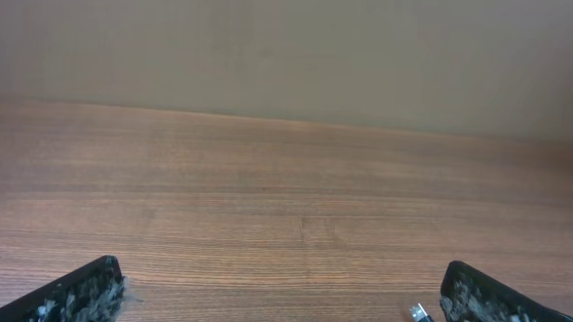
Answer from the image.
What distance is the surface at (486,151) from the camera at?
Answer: ~0.622 m
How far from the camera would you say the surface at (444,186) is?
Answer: ~0.490 m
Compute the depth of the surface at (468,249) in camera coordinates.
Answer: ~0.376 m
